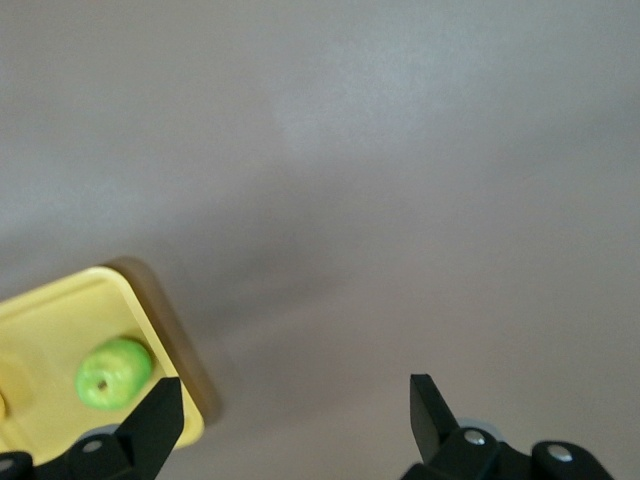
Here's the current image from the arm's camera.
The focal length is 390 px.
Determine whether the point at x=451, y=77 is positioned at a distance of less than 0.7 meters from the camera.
yes
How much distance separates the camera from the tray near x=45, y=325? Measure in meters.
0.502 meters
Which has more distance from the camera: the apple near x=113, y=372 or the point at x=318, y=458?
the point at x=318, y=458
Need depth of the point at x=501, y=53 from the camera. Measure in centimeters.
40.1 centimeters
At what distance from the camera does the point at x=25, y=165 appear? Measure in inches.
17.7 inches
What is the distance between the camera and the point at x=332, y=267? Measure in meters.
0.471 meters
